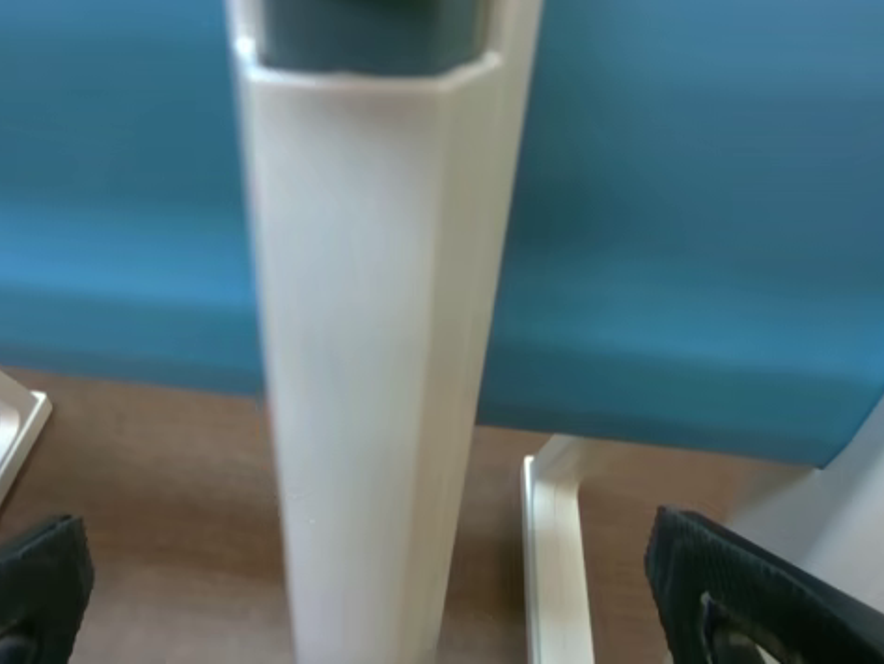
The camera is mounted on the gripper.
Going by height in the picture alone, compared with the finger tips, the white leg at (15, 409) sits higher.
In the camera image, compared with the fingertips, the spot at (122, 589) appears lower.
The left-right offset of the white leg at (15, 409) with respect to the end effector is 18.9 centimetres left.
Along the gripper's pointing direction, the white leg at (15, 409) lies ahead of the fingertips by 18.3 centimetres.
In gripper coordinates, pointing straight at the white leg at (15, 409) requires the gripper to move down.
